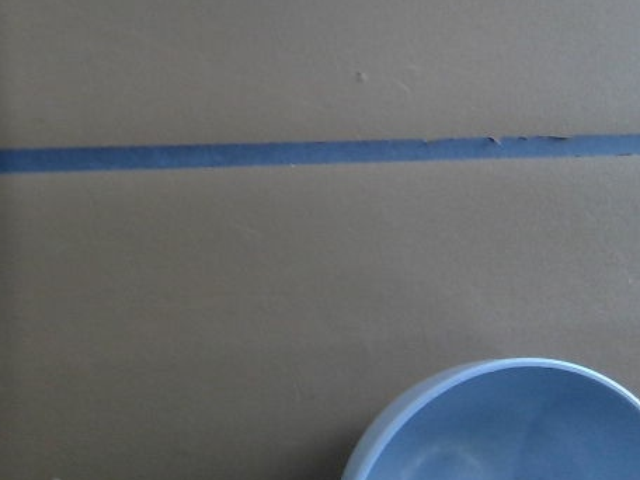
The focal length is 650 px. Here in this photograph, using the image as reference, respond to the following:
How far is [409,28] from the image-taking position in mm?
286

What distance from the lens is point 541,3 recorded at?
301 millimetres

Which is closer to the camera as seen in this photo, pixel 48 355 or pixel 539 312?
pixel 48 355

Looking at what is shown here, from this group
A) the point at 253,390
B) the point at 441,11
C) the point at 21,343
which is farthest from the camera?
the point at 441,11

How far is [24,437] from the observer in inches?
9.73

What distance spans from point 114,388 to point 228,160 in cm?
10.2

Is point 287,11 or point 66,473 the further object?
point 287,11

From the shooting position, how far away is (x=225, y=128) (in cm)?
26.7

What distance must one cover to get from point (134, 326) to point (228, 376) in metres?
0.04

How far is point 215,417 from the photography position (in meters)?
0.26

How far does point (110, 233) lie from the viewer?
0.26 m

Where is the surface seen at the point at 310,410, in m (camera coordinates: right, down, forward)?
(-0.004, 0.070, 0.274)

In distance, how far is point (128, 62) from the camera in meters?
0.26

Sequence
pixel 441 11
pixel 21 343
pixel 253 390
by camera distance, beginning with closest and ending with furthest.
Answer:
pixel 21 343
pixel 253 390
pixel 441 11

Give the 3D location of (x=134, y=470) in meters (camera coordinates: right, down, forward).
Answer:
(-0.073, 0.091, 0.257)

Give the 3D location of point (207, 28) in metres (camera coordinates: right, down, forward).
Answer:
(-0.047, -0.088, 0.266)

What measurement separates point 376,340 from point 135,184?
0.392 feet

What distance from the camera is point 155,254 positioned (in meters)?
0.26

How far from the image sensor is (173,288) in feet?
0.86

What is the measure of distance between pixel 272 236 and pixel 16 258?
0.335 ft

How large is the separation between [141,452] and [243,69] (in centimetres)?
16.1

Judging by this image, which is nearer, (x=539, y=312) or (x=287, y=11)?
(x=287, y=11)

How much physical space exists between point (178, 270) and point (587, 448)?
17.7 centimetres
